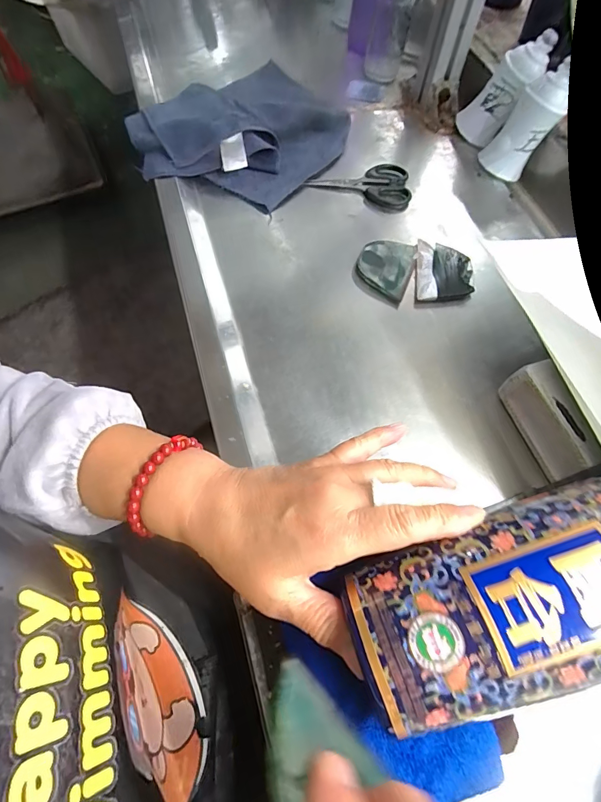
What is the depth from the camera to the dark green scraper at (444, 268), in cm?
43.6
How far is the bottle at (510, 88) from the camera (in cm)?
51.5
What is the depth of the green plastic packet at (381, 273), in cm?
43.7
